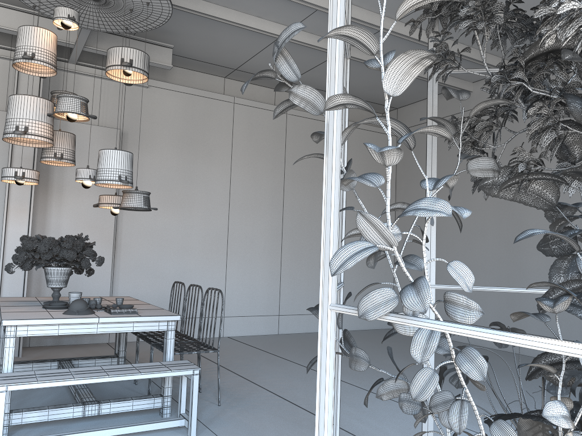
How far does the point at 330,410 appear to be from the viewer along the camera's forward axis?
147 cm

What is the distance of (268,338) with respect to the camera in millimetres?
7932

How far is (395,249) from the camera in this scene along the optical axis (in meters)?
1.20

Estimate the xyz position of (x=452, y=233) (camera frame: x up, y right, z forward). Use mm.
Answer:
(-257, 2754, 8614)

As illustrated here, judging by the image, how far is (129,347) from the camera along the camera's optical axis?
675cm

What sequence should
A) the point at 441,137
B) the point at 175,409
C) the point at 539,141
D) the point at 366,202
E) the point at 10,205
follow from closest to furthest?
the point at 441,137
the point at 539,141
the point at 175,409
the point at 10,205
the point at 366,202

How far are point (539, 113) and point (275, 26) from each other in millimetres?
5218

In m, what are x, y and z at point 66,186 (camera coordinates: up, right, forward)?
(0.42, -2.99, 6.72)

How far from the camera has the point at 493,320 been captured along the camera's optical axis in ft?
25.5

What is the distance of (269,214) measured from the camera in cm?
844

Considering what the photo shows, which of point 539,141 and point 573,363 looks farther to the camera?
point 539,141

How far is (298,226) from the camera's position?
28.6 ft

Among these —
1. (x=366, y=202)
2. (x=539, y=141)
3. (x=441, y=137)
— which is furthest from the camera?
(x=366, y=202)

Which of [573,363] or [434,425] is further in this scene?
[434,425]

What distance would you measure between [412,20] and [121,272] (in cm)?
583

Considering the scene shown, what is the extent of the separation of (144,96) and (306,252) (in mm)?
3679

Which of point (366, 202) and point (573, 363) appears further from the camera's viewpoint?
point (366, 202)

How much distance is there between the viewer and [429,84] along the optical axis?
2588 millimetres

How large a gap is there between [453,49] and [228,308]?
5.05 meters

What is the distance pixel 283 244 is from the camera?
8557mm

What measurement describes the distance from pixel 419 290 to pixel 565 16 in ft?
2.46

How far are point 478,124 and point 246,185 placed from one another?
6.18m

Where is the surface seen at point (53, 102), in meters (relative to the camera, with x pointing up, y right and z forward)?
(1.10, -2.26, 4.80)
